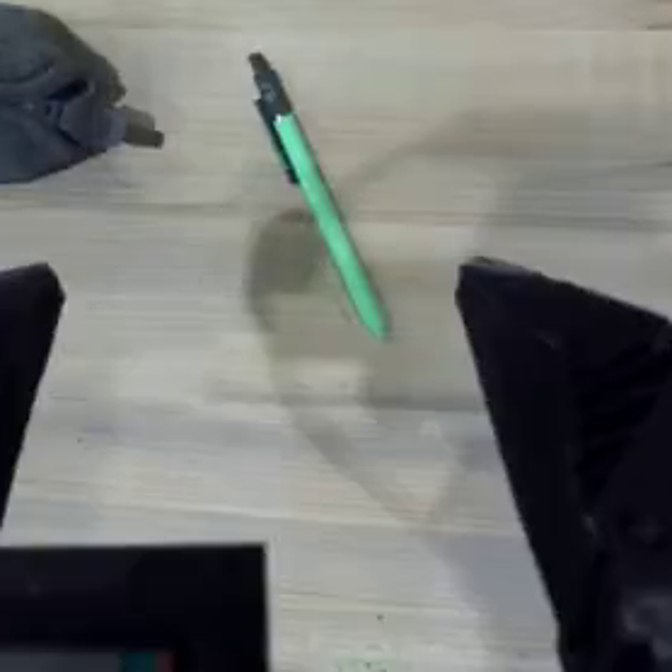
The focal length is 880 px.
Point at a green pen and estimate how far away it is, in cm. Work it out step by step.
Pixel: (276, 112)
Edge pixels: (251, 57), (381, 340)
Apparent size = √((381 - 251)² + (340 - 57)²) = 311 px
True size ≈ 14.8 cm
Depth = focal length · true size / apparent size = 880 · 14.8 / 311 = 41.9 cm
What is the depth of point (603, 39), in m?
0.40
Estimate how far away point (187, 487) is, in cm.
43.7
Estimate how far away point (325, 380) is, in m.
0.42
